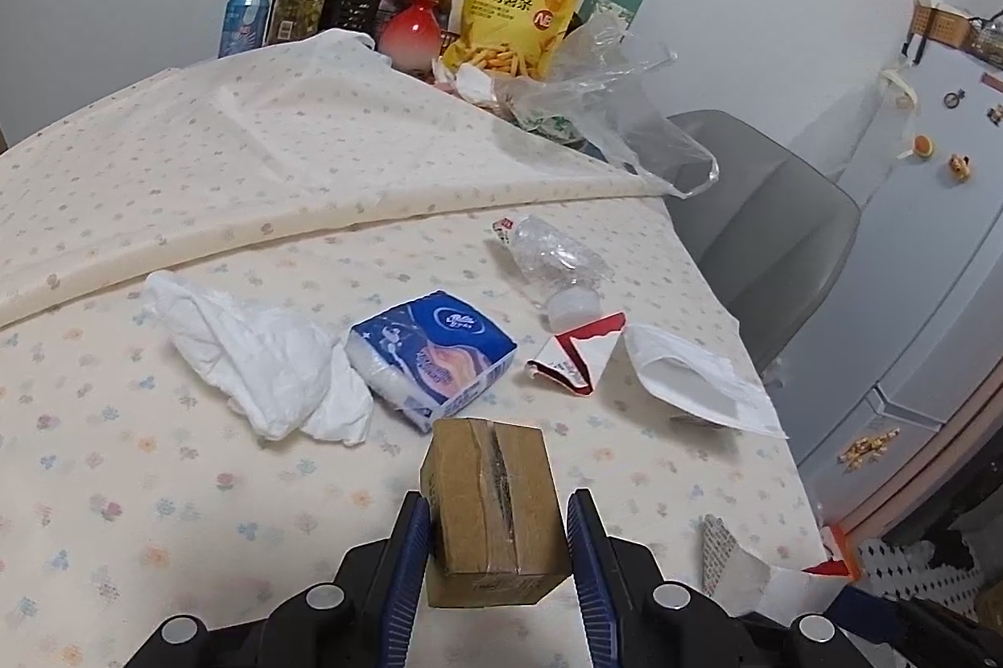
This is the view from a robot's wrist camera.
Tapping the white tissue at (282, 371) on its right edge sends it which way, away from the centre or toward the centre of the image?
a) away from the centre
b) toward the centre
a
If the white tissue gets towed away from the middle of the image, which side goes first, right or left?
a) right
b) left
b
